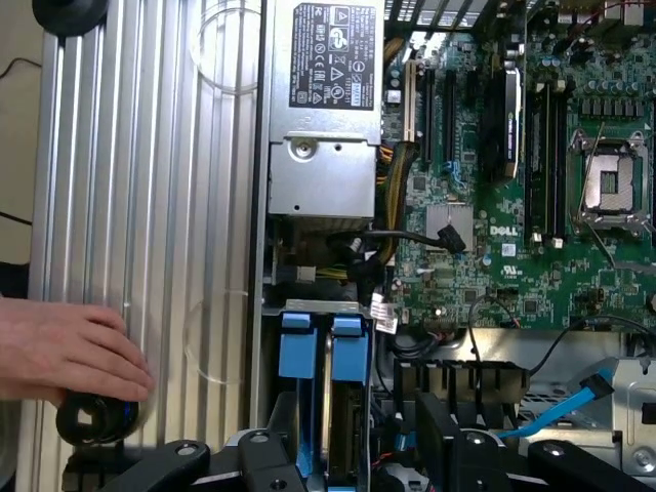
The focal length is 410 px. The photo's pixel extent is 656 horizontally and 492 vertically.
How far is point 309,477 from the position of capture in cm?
26.3

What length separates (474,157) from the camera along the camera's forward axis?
39.0 centimetres

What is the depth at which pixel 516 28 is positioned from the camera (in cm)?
33.1

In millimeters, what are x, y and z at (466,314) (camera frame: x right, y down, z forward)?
(134, 61, 385)

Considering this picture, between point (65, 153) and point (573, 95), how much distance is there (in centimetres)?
51.0

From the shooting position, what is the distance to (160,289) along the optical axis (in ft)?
1.341

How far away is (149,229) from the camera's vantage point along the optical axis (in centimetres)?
41.2

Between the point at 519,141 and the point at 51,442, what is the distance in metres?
0.520

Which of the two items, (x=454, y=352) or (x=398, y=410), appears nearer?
(x=398, y=410)

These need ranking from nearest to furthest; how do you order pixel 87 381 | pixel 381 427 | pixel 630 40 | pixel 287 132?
pixel 287 132 → pixel 381 427 → pixel 87 381 → pixel 630 40

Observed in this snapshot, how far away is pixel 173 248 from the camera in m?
0.411

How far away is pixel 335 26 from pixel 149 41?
0.271 m

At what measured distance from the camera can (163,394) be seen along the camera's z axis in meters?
0.405

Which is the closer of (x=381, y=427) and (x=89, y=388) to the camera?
(x=381, y=427)

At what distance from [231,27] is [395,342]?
14.20 inches

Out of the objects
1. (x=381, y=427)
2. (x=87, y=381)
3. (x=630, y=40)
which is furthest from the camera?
(x=630, y=40)

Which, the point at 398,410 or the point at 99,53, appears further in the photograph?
the point at 99,53

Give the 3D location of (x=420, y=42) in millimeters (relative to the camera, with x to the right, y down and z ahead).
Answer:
(92, -205, 393)

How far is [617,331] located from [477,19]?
0.326m

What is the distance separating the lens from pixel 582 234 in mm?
387

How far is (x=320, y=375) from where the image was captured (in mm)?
260

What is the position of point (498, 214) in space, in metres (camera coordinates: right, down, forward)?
(0.165, -0.035, 0.388)

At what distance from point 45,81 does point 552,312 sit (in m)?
0.562
